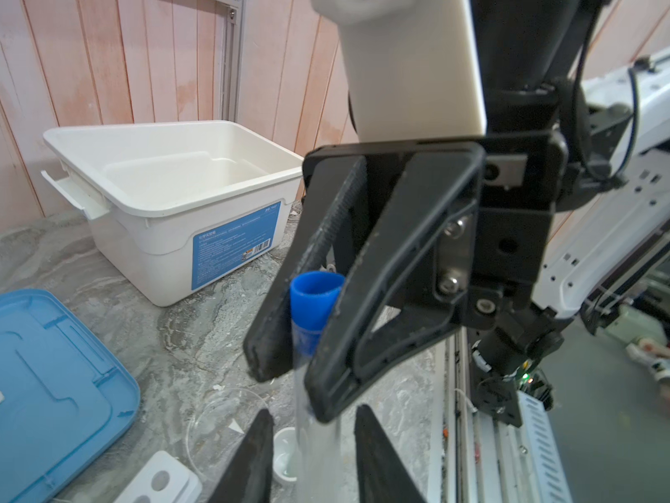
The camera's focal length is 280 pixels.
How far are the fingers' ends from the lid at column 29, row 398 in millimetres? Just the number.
359

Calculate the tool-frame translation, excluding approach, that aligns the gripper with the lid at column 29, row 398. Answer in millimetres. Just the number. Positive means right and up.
-289, -159

